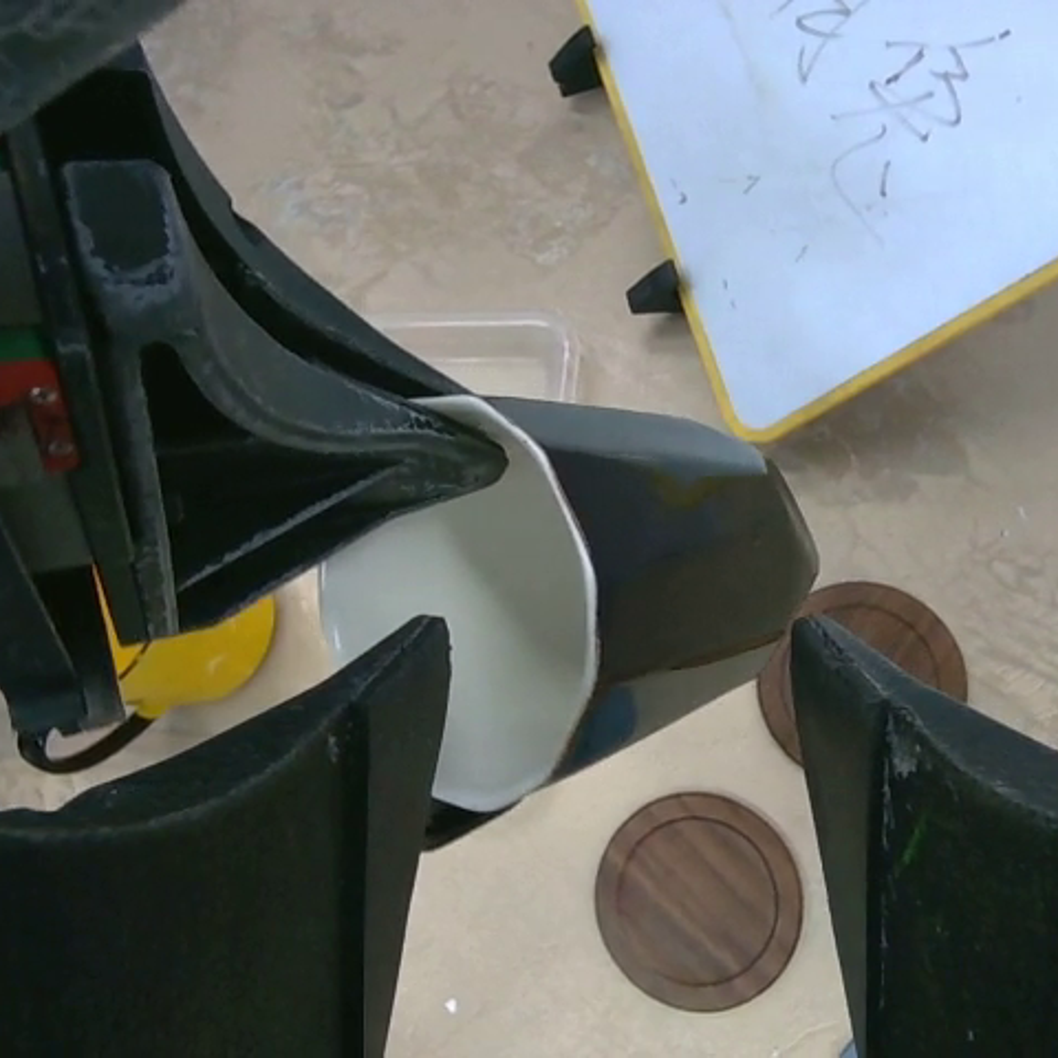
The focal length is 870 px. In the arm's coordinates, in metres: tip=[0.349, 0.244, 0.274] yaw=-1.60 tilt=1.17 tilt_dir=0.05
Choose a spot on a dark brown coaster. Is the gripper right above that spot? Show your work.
Dark brown coaster: pixel (699, 900)
Spot straight below the gripper: (621, 634)
Offset right in the picture ≈ -0.017 m (measured parallel to the ground, though from here the point appears right of the landing spot)
Offset up in the picture ≈ -0.075 m
Picture right, in the arm's axes = (cos(yaw), sin(yaw)) = (cos(-1.60), sin(-1.60)) = (-0.029, -1.000)
Picture up, in the arm's axes = (-sin(yaw), cos(yaw)) = (1.000, -0.029)
Move = offset right × picture right + offset up × picture up = -0.017 × (-0.029, -1.000) + (-0.075) × (1.000, -0.029) = (-0.075, 0.019) m
New position = tip + move = (0.349, 0.244) + (-0.075, 0.019) = (0.274, 0.263) m
Length of the move = √((-0.075)² + 0.019²) = 0.077 m
Lined up (within 0.02 m)? 0.077 ≥ 0.02, so no
